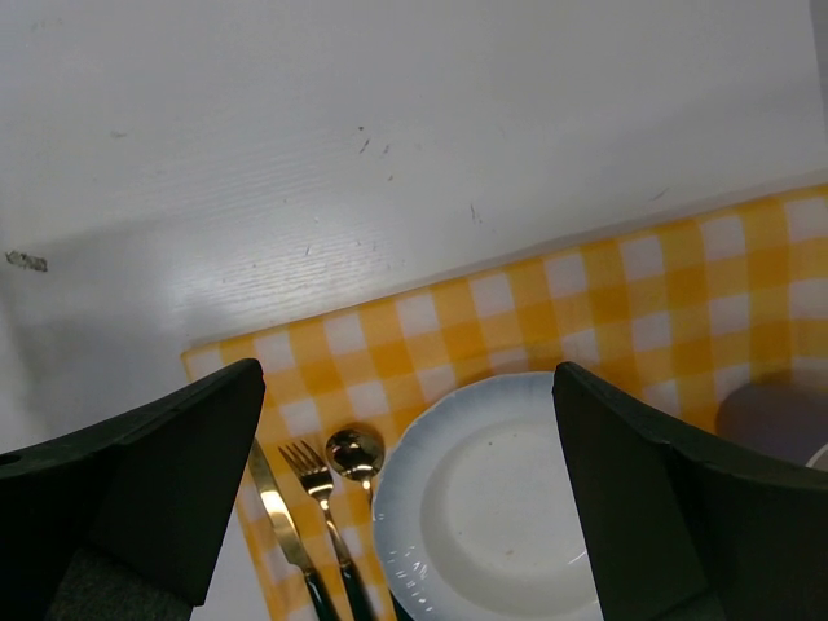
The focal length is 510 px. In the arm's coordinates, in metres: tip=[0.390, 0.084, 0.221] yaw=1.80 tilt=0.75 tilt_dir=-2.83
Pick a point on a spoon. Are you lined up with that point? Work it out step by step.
Spoon: pixel (355, 452)
Where the gripper would land if it went straight down: (439, 302)
Error right in the picture ≈ -0.058 m
Error up in the picture ≈ -0.105 m
Picture right, in the arm's axes = (cos(yaw), sin(yaw)) = (cos(1.80), sin(1.80)) = (-0.227, 0.974)
Picture up, in the arm's axes = (-sin(yaw), cos(yaw)) = (-0.974, -0.227)
Move = error right · picture right + error up · picture up = -0.058 · (-0.227, 0.974) + (-0.105) · (-0.974, -0.227) = (0.115, -0.033) m
Target = tip + move = (0.390, 0.084) + (0.115, -0.033) = (0.505, 0.051) m
Length of the move = √(0.115² + (-0.033)²) = 0.120 m
Lined up (within 0.02 m)? 0.120 ≥ 0.02, so no
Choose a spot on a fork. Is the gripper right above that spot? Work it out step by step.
Fork: pixel (312, 471)
Where the gripper would land if it went straight down: (439, 302)
Error right in the picture ≈ -0.092 m
Error up in the picture ≈ -0.125 m
Picture right, in the arm's axes = (cos(yaw), sin(yaw)) = (cos(1.80), sin(1.80)) = (-0.227, 0.974)
Picture up, in the arm's axes = (-sin(yaw), cos(yaw)) = (-0.974, -0.227)
Move = error right · picture right + error up · picture up = -0.092 · (-0.227, 0.974) + (-0.125) · (-0.974, -0.227) = (0.143, -0.061) m
Target = tip + move = (0.390, 0.084) + (0.143, -0.061) = (0.533, 0.023) m
Length of the move = √(0.143² + (-0.061)²) = 0.155 m
Lined up (within 0.02 m)? 0.155 ≥ 0.02, so no
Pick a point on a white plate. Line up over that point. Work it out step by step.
White plate: pixel (479, 537)
Where the gripper would land if it went straight down: (439, 302)
Error right in the picture ≈ 0.029 m
Error up in the picture ≈ -0.171 m
Picture right, in the arm's axes = (cos(yaw), sin(yaw)) = (cos(1.80), sin(1.80)) = (-0.227, 0.974)
Picture up, in the arm's axes = (-sin(yaw), cos(yaw)) = (-0.974, -0.227)
Move = error right · picture right + error up · picture up = 0.029 · (-0.227, 0.974) + (-0.171) · (-0.974, -0.227) = (0.160, 0.067) m
Target = tip + move = (0.390, 0.084) + (0.160, 0.067) = (0.550, 0.151) m
Length of the move = √(0.160² + 0.067²) = 0.173 m
Lined up before moving (within 0.02 m)? 0.173 ≥ 0.02, so no
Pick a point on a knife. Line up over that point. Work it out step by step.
Knife: pixel (286, 531)
Where the gripper would land if it went straight down: (439, 302)
Error right in the picture ≈ -0.113 m
Error up in the picture ≈ -0.173 m
Picture right, in the arm's axes = (cos(yaw), sin(yaw)) = (cos(1.80), sin(1.80)) = (-0.227, 0.974)
Picture up, in the arm's axes = (-sin(yaw), cos(yaw)) = (-0.974, -0.227)
Move = error right · picture right + error up · picture up = -0.113 · (-0.227, 0.974) + (-0.173) · (-0.974, -0.227) = (0.194, -0.071) m
Target = tip + move = (0.390, 0.084) + (0.194, -0.071) = (0.584, 0.013) m
Length of the move = √(0.194² + (-0.071)²) = 0.207 m
Lined up before moving (within 0.02 m)? 0.207 ≥ 0.02, so no
